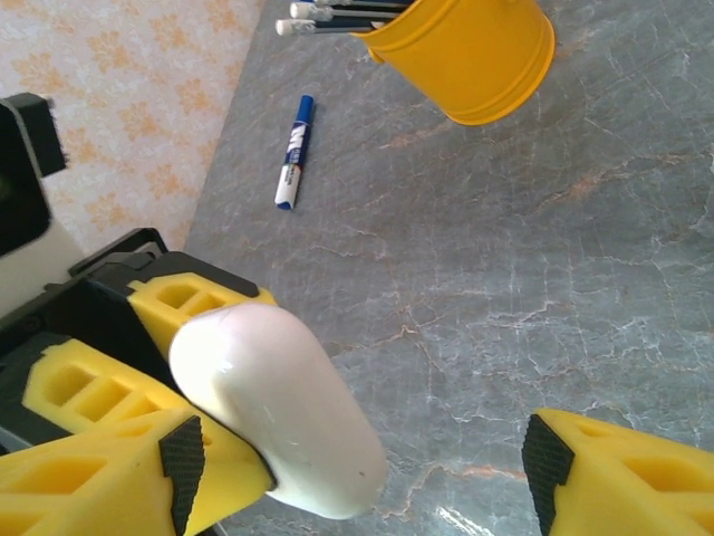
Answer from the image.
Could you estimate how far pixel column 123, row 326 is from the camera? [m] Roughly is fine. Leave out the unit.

0.14

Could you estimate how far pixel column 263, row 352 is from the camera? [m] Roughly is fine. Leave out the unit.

0.09

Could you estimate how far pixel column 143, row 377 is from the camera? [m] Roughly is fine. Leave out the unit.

0.11

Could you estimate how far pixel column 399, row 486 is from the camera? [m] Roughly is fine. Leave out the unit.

0.29

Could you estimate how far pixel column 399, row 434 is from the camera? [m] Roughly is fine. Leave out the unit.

0.30

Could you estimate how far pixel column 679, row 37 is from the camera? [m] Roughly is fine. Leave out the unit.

0.24

